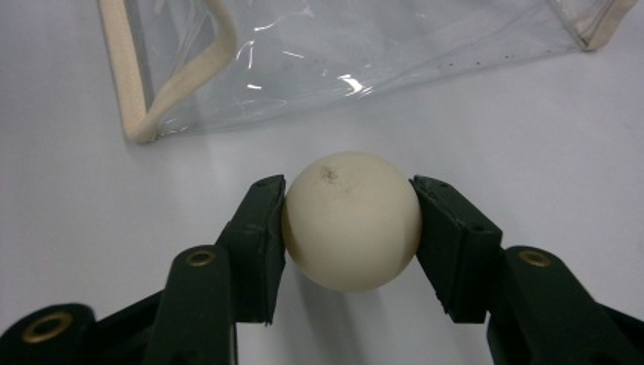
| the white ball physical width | 31 mm. |
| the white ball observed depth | 66 mm. |
